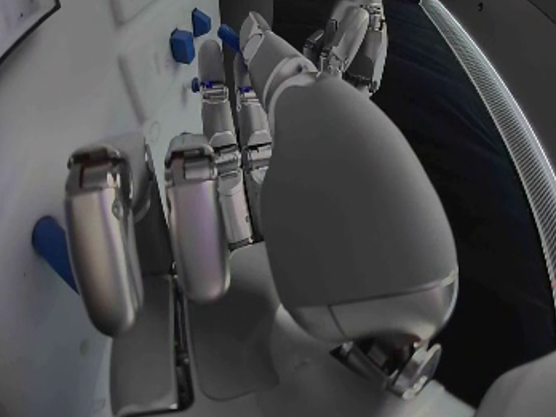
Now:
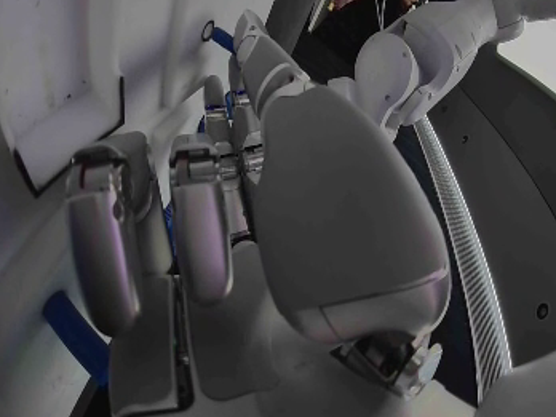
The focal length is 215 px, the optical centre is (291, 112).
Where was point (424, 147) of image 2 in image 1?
[438, 26]
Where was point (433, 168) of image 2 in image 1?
[454, 45]
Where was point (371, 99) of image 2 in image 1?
out of view
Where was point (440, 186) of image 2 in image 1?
[465, 60]
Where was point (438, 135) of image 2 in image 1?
[450, 10]
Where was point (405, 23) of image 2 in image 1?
out of view
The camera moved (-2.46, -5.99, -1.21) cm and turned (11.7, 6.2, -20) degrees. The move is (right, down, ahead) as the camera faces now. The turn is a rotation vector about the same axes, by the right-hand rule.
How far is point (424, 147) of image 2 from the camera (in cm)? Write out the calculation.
Same point in image 1: (438, 26)
Lens distortion: too large to triangulate
Depth ~ 226.2 cm
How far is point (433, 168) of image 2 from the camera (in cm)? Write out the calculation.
Same point in image 1: (454, 45)
Lens distortion: too large to triangulate
Depth ~ 197.2 cm
